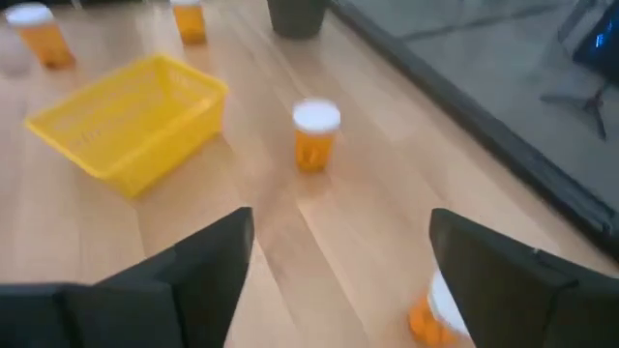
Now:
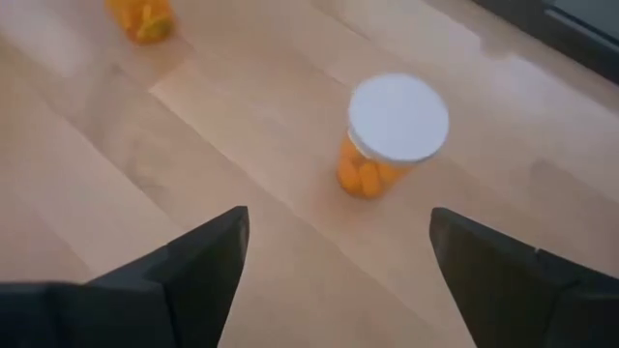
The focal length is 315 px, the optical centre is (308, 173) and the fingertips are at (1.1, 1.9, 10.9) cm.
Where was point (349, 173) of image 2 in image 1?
[418, 322]
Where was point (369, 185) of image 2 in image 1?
[432, 339]
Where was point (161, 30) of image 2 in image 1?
[317, 168]
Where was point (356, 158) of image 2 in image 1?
[427, 314]
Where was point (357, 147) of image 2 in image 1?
[430, 308]
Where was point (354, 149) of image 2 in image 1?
[428, 308]
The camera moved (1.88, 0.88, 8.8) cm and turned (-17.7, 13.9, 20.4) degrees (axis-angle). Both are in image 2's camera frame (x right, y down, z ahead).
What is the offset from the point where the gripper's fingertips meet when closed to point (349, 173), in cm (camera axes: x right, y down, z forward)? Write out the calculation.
Match in image 1: (418, 322)
Lens distortion: small
Without the rotation = (418, 322) rotated by (17.7, -13.9, -20.4) degrees = (356, 183)
Disparity in y = 183 - 173 = 10 px
Pixels from centre = 183 - 173 = 10 px
Depth = (focal length * move down - pixels from centre * move ahead) / disparity = (315 * 0.88 - 10 * 8.8) / 10 = (277.2 - 88) / 10 = 189.2 / 10 = 18.9 cm
Right of the camera = (x - centre x) * depth / focal length = (349 - 308) * 18.9 / 315 = 2.5 cm
Down from the camera = (y - centre y) * depth / focal length = (173 - 173) * 18.9 / 315 = 0.0 cm
From the fingertips = (right, down, depth) - fingertips = (2.5, 0.0, 18.9) - (1.1, 1.9, 10.9) = (1.4, -1.9, 8.0) cm
Between the fingers? no
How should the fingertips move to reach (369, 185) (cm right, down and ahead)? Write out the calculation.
Match in image 1: (432, 339)
Lens distortion: small
Without the rotation = (432, 339) rotated by (17.7, -13.9, -20.4) degrees = (370, 192)
Disparity in y = 192 - 185 = 7 px, too small to triangulate
Depth ≈ 17.6 cm
Right of the camera = (x - centre x) * depth / focal length = (369 - 308) * 17.6 / 315 = 3.4 cm
Down from the camera = (y - centre y) * depth / focal length = (185 - 173) * 17.6 / 315 = 0.7 cm
From the fingertips = (right, down, depth) - fingertips = (3.4, 0.7, 17.6) - (1.1, 1.9, 10.9) = (2.3, -1.2, 6.7) cm
Between the fingers? no
